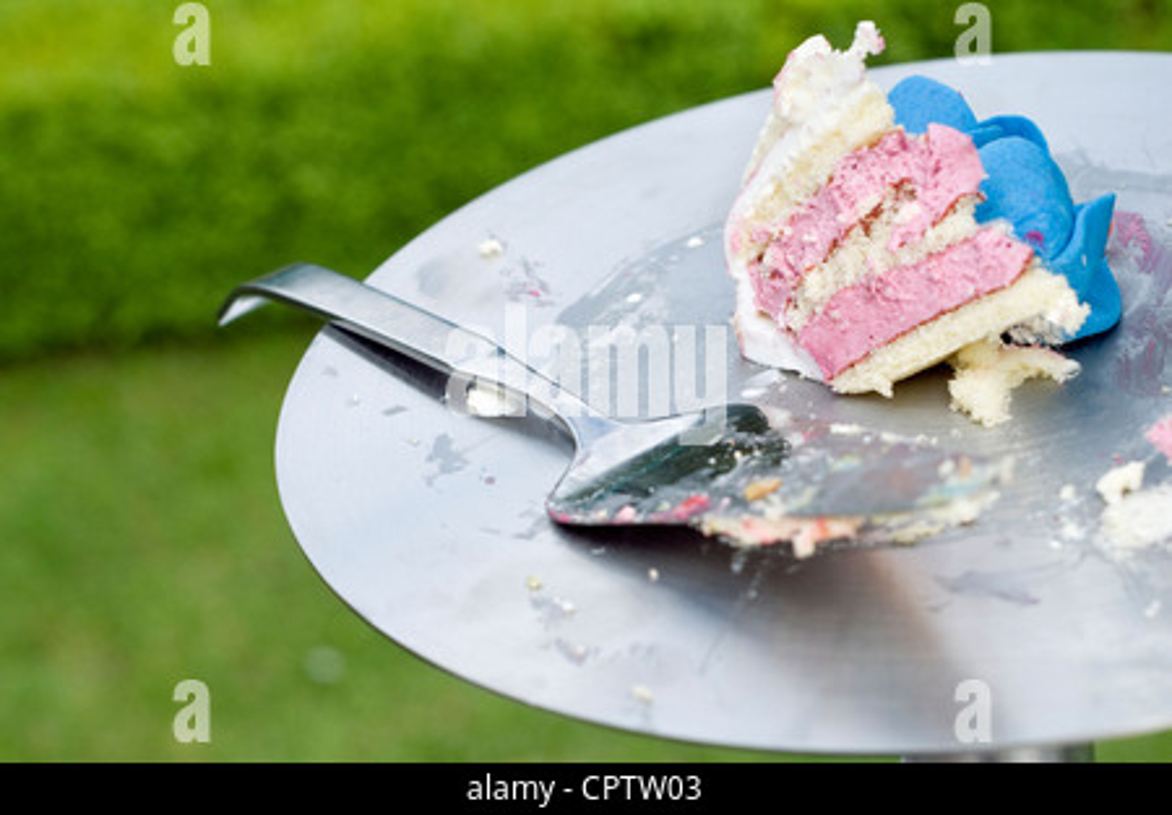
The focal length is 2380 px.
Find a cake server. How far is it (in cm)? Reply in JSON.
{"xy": [665, 451], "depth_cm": 66.6}
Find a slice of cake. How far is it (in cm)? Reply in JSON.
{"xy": [902, 233], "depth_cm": 70.5}
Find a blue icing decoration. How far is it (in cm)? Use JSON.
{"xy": [1027, 193], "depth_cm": 71.1}
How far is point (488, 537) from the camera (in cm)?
66.0
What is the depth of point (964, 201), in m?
0.706
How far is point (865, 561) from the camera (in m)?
0.629
